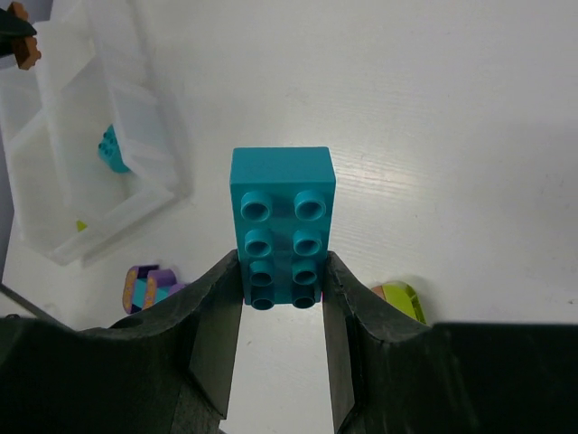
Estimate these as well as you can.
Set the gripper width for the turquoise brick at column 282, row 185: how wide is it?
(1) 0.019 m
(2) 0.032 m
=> 2
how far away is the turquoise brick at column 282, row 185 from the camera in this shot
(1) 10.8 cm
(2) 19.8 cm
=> 1
